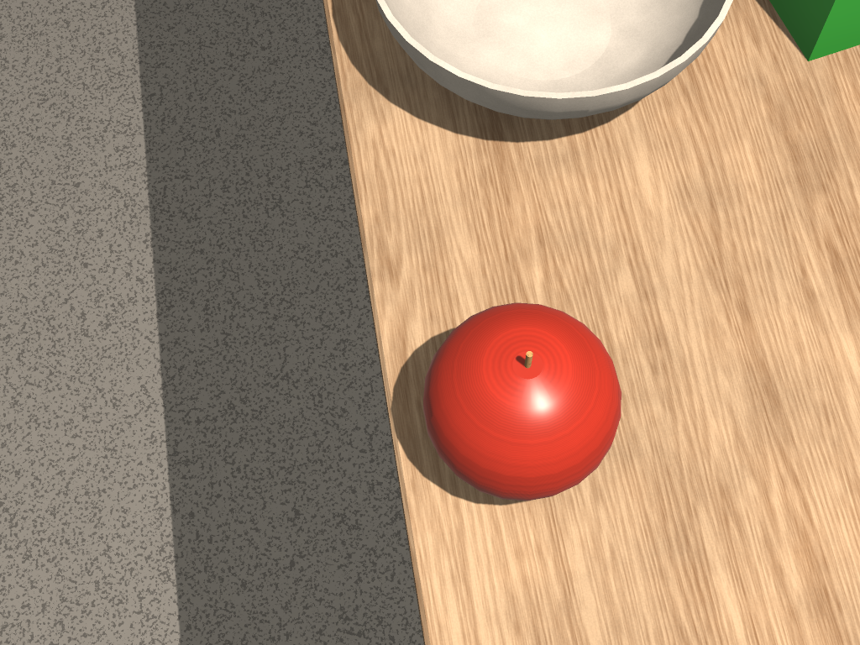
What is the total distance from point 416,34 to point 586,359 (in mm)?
208

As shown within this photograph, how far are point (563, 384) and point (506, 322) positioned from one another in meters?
0.03

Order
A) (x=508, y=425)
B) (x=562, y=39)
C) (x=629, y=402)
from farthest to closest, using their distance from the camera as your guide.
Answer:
(x=562, y=39)
(x=629, y=402)
(x=508, y=425)

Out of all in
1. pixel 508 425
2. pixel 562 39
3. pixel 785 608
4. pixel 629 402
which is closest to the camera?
pixel 508 425

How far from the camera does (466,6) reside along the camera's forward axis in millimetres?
608

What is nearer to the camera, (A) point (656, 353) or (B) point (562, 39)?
(A) point (656, 353)

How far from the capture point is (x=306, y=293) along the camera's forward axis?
158.0 centimetres

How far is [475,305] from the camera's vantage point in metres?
0.54

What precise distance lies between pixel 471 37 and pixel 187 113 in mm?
1174

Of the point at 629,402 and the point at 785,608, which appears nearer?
the point at 785,608

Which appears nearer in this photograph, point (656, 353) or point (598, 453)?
point (598, 453)

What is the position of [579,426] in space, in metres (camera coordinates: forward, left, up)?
(0.448, -0.056, -0.039)

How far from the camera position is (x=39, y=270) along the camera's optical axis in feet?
5.24

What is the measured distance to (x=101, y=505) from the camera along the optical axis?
1.46 metres

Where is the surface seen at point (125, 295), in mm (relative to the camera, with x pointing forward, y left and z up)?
(1581, 403, 36)

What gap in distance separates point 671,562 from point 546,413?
9.7cm

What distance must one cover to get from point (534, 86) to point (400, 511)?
3.071 feet

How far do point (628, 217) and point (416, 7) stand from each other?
14.9 cm

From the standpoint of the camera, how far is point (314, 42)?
5.769 feet

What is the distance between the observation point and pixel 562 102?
1.703 ft

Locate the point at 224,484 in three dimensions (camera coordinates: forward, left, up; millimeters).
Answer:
(1468, 252, -199)

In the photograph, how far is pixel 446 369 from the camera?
461mm

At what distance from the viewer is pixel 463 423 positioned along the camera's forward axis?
1.481 feet
